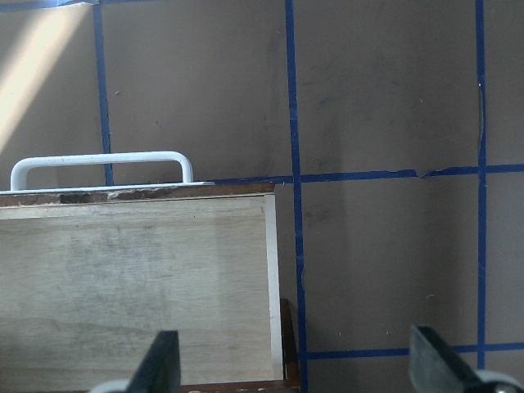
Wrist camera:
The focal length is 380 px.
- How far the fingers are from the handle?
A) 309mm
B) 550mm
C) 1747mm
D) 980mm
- A)
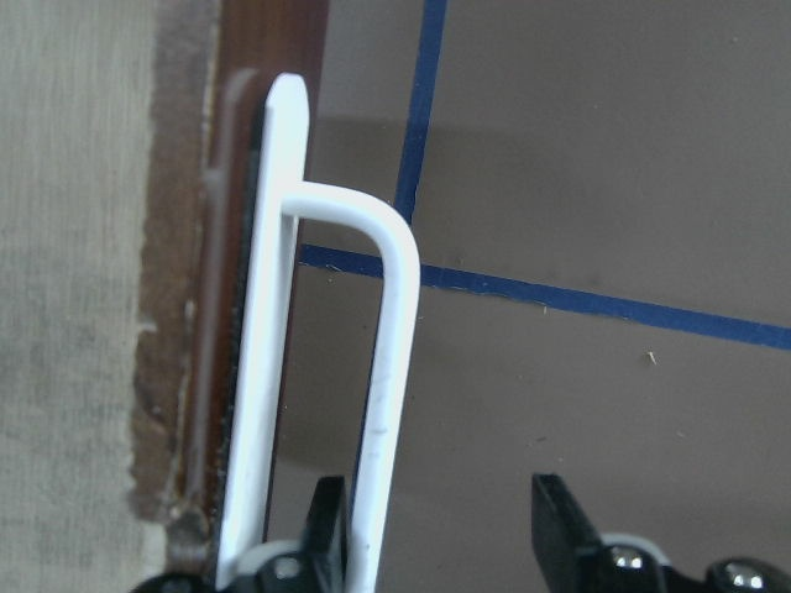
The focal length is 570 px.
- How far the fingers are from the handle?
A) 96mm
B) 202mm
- A)
